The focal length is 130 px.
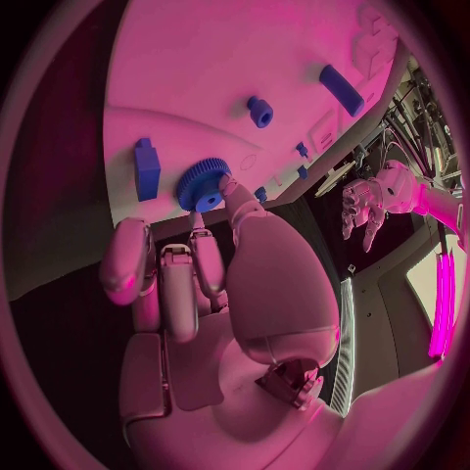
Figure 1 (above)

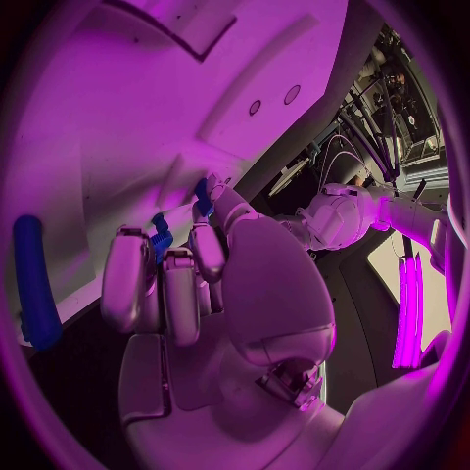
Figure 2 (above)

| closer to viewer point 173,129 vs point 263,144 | Point 173,129 |
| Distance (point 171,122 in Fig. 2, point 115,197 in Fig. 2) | 5 centimeters |
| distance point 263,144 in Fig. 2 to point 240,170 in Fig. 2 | 4 centimeters |
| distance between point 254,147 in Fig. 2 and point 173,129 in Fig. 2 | 11 centimeters |
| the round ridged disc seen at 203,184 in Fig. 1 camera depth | 11 centimeters |
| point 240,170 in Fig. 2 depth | 18 centimeters |
